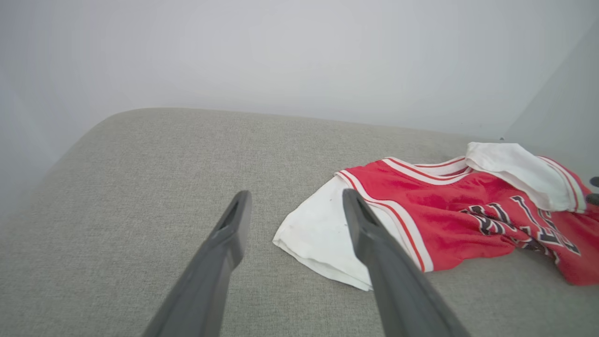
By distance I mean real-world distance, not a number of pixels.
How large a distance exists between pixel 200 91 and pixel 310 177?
39.4 cm

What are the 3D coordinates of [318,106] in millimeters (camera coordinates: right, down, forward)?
(52, -145, 590)

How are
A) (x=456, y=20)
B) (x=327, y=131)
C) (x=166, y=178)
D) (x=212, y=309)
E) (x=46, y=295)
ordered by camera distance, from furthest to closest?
(x=456, y=20) → (x=327, y=131) → (x=166, y=178) → (x=46, y=295) → (x=212, y=309)

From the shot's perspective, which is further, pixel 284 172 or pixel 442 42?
pixel 442 42

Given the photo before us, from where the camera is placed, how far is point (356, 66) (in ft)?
1.744

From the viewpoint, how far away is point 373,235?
0.246 feet

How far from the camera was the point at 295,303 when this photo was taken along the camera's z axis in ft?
0.637

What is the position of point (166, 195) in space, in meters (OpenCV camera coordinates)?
(-0.149, 0.037, 0.259)

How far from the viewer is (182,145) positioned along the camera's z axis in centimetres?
33.0

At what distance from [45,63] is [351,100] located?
71.4 cm

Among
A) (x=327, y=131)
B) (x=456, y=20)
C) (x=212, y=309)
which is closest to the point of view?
(x=212, y=309)

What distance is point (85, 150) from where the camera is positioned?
317 millimetres

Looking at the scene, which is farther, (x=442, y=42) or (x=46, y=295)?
(x=442, y=42)

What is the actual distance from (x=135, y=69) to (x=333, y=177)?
50.6 cm

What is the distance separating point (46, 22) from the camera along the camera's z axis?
42.9 cm

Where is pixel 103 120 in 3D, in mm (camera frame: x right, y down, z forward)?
(-334, -72, 385)

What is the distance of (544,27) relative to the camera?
50.6cm

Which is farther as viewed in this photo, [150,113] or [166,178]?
[150,113]

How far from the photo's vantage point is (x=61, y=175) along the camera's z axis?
0.906 ft

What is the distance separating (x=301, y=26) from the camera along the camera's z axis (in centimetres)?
46.6

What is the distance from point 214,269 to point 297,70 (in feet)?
1.705

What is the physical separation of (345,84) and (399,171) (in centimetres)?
32.3

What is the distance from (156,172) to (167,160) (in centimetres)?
2.4
